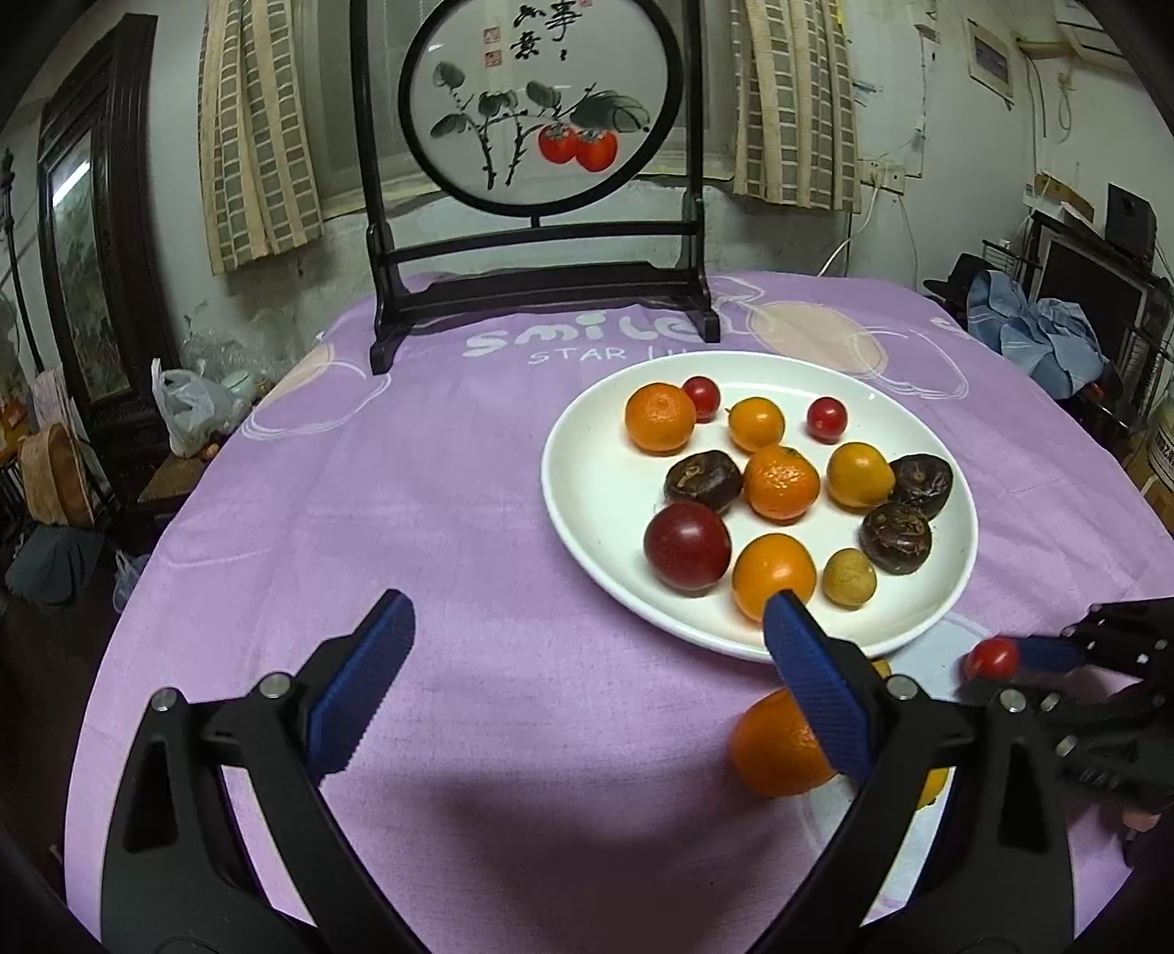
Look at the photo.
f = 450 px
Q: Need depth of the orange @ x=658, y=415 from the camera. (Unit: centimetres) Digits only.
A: 26.7
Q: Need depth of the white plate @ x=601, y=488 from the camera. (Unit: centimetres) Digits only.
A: 25.5
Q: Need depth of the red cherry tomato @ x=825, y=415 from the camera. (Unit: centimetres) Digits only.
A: 27.0
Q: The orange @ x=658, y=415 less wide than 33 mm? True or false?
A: false
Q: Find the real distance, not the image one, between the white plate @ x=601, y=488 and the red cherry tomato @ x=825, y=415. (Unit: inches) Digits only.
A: 6.3
